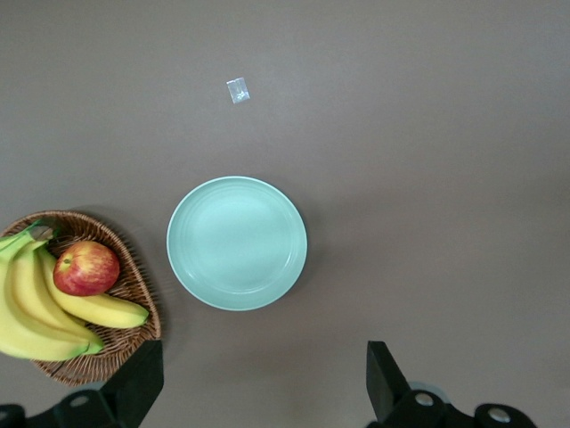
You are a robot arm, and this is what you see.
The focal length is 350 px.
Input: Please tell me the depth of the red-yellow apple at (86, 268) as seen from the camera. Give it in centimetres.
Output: Maybe 43.7 centimetres.
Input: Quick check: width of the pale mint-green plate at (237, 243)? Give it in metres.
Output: About 0.200 metres, judging by the image.
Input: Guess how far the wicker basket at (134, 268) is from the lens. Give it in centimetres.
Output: Depth: 47.9 centimetres.
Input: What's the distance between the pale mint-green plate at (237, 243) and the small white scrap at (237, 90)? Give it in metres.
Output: Best guess: 0.216 metres.
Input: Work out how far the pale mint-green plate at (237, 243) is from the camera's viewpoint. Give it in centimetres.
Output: Looks like 51.2 centimetres.
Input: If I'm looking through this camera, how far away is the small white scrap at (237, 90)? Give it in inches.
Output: Estimated at 18.6 inches.
